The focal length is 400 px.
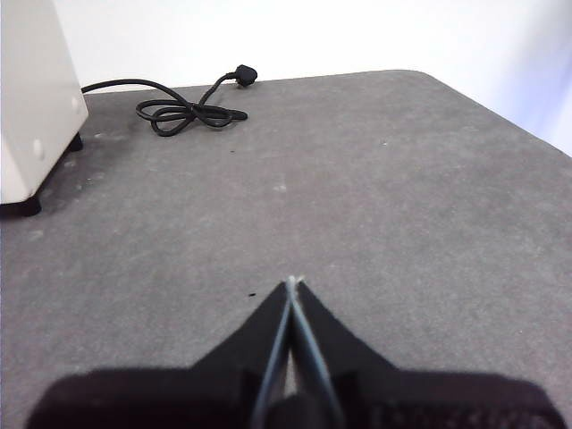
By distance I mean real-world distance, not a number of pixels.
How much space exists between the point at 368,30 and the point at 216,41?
0.27 metres

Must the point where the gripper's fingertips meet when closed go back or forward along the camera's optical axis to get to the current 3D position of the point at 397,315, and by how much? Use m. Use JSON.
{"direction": "forward", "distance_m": 0.137}

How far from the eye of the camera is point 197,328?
0.26m

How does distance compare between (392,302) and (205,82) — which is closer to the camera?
(392,302)

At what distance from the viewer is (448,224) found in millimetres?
353

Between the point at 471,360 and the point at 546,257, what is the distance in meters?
0.13

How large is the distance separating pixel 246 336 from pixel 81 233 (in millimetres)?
314

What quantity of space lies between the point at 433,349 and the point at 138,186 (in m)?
0.32

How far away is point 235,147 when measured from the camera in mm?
498

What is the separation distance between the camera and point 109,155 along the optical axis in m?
0.48

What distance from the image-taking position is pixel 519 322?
26.5 cm

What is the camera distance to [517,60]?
0.81 metres

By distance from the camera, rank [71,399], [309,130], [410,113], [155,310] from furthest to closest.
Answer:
1. [410,113]
2. [309,130]
3. [155,310]
4. [71,399]

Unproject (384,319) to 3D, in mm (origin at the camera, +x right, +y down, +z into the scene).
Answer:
(61, 71, 269)

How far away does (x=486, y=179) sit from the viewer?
418mm

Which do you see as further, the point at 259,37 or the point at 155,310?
the point at 259,37

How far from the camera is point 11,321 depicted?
0.27m

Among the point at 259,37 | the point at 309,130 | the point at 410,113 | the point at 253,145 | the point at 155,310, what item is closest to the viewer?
the point at 155,310

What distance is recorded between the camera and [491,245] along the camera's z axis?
330mm

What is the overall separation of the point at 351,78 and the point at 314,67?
0.07 metres

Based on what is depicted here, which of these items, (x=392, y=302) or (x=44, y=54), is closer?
(x=392, y=302)

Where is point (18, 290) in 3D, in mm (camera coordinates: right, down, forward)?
(-201, 57, 295)

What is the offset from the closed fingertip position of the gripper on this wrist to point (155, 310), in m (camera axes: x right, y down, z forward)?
(-0.094, 0.041, 0.144)

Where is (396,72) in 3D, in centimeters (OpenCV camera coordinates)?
(19.5, -26.5, 76.3)

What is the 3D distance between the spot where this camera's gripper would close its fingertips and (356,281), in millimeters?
172

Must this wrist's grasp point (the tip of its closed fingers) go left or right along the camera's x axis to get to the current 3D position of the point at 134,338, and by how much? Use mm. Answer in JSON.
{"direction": "left", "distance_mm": 101}

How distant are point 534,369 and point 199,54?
0.65m
